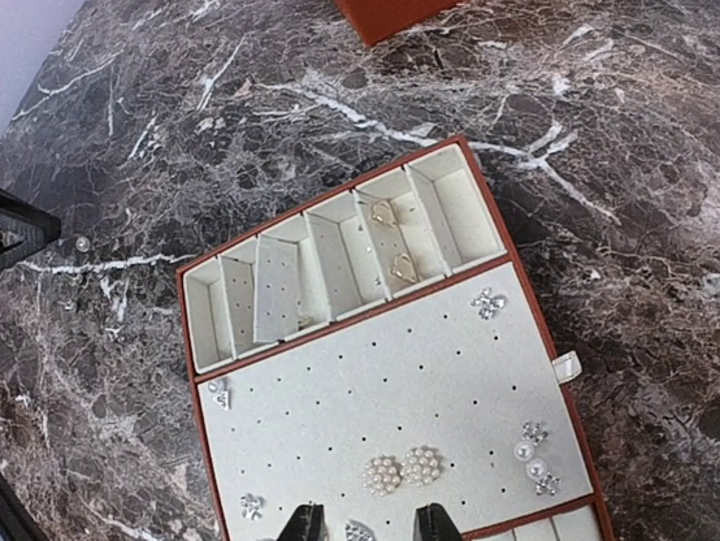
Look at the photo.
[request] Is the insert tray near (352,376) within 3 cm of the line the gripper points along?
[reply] Yes
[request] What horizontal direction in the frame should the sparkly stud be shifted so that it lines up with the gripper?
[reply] Left
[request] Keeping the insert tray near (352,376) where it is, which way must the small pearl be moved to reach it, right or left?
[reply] Right
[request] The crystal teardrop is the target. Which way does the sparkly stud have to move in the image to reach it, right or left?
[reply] Left
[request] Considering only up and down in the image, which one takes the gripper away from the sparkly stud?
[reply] Down
